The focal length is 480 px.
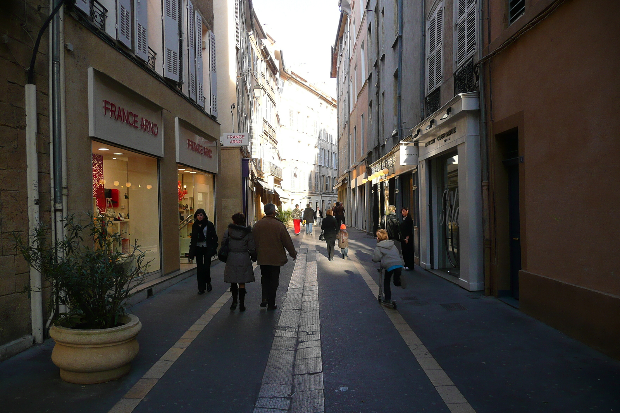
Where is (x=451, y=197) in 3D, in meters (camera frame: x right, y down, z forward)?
(3.20, -0.19, 10.86)

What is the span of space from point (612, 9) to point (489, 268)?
4499 mm

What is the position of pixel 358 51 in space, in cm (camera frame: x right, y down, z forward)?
(266, -849, 2630)

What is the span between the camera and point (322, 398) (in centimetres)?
413

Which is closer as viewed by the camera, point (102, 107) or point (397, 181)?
point (102, 107)

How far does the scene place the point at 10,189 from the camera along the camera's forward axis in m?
5.34

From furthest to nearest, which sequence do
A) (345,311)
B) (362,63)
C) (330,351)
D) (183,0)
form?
1. (362,63)
2. (183,0)
3. (345,311)
4. (330,351)

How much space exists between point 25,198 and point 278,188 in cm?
3571

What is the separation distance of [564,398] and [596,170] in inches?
102

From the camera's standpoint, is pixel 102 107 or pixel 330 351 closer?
pixel 330 351

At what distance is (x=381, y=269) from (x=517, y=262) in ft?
7.34

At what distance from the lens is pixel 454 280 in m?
9.76

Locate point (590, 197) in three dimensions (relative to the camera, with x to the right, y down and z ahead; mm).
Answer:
(3126, -95, 5359)

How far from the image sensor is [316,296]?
8664 mm

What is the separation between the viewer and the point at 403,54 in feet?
49.5

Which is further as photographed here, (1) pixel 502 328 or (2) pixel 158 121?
(2) pixel 158 121

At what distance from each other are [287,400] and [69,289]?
228 centimetres

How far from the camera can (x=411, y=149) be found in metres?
12.5

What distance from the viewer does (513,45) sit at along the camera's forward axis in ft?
23.6

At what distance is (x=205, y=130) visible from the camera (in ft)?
46.5

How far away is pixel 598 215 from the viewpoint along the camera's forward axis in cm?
524

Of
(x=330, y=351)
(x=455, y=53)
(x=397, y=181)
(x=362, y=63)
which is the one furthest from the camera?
(x=362, y=63)

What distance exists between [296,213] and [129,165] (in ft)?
74.1
